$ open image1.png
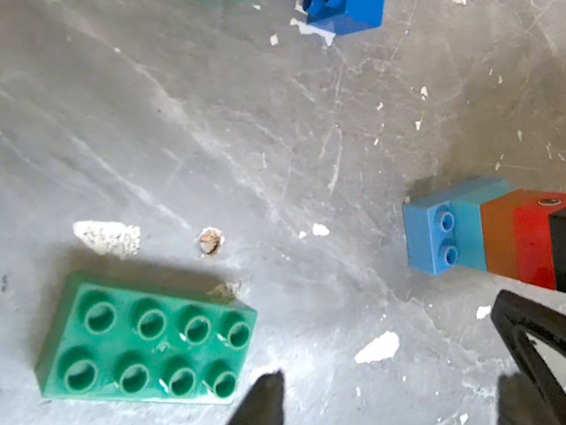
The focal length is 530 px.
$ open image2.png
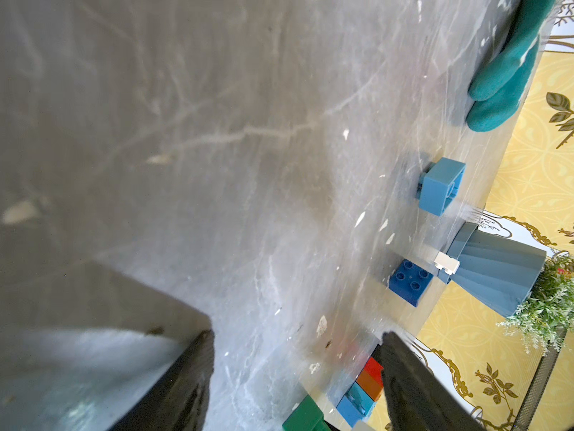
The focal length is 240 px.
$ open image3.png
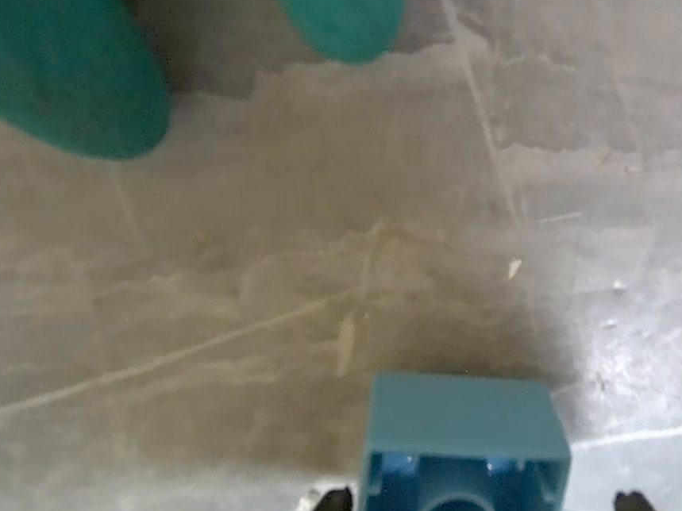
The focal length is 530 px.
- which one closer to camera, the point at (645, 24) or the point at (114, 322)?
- the point at (645, 24)
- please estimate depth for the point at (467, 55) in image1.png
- about 28.4 cm
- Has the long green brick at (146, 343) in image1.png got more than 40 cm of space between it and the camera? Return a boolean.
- false
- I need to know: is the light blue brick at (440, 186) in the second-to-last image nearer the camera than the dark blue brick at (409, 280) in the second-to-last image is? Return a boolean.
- true
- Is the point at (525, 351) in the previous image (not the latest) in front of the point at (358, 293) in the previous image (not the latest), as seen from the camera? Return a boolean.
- false
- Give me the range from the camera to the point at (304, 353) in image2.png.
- about 17.5 cm
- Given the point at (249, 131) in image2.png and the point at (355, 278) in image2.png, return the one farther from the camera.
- the point at (355, 278) in image2.png
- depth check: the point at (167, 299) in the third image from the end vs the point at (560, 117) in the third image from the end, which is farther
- the point at (560, 117) in the third image from the end
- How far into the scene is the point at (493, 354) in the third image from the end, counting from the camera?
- about 31.6 cm
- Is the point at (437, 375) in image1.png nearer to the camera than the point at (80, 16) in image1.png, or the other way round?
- the point at (80, 16) in image1.png
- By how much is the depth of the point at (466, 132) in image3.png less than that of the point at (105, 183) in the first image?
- 11.9 cm
